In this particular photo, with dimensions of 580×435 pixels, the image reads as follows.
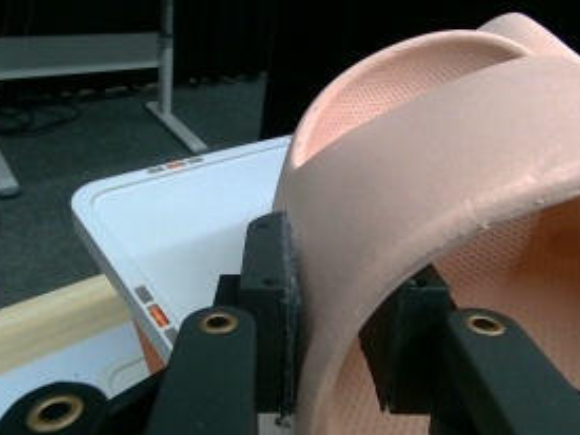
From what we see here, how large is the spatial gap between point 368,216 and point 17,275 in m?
1.43

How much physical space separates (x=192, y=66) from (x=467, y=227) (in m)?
2.52

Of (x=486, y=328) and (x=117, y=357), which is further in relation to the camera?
(x=117, y=357)

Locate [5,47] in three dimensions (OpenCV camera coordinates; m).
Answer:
(-1.014, -0.605, 1.606)

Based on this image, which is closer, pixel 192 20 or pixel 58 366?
pixel 58 366

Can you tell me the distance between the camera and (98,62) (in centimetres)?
184.0

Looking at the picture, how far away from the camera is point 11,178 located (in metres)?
1.53

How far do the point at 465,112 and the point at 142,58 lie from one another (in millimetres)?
2077

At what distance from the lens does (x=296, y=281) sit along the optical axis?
0.09 metres

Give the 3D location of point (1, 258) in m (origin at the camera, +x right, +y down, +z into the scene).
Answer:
(-0.833, 0.119, 1.300)

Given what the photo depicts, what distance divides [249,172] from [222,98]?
2262mm

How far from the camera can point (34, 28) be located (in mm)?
1738

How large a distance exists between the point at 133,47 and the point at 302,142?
1.98 m

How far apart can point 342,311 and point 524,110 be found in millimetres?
48

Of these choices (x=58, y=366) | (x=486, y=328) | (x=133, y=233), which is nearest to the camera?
(x=486, y=328)

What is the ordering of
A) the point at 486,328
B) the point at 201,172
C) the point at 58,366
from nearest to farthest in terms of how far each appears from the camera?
the point at 486,328, the point at 201,172, the point at 58,366

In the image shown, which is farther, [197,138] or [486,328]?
[197,138]

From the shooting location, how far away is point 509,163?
0.07 m

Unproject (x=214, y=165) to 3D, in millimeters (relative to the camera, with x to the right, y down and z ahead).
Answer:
(-47, -32, 282)

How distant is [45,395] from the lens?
0.06 meters

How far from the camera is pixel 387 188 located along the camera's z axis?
8.3 centimetres

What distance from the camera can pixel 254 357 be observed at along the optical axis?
63 millimetres

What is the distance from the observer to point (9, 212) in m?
1.45
